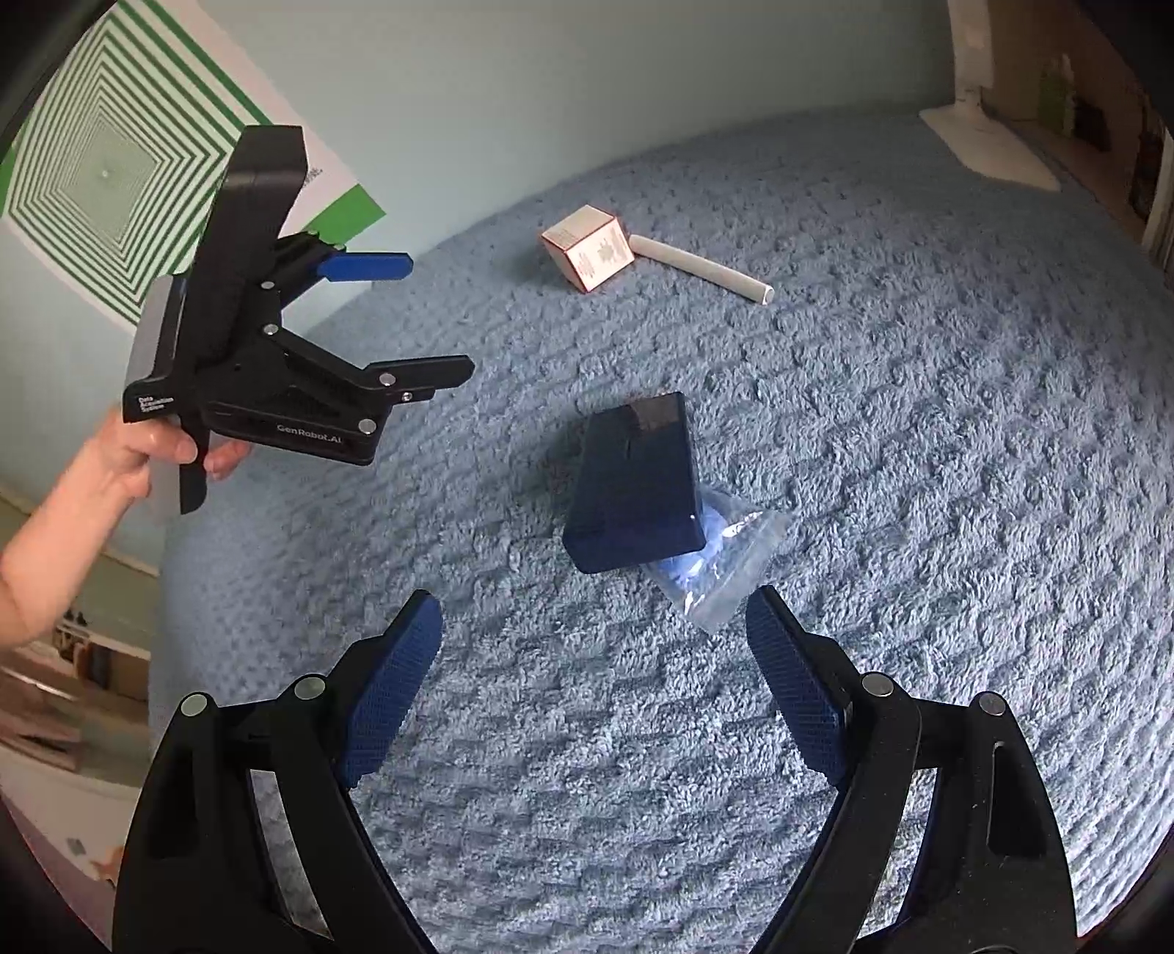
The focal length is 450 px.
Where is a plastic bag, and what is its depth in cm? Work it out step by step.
Location: (706, 584)
Edge pixels: (677, 607), (753, 507)
Span in the image = sqrt((753 - 677)**2 + (607 - 507)**2) = 126 px
Actual span ~ 5.8 cm
Depth = focal length * actual span / span in the image = 450 * 5.8 / 126 = 20.7 cm
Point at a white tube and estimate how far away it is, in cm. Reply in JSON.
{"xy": [654, 249], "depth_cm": 29.3}
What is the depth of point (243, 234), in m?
0.097
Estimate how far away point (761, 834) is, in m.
0.144
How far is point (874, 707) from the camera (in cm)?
6.4
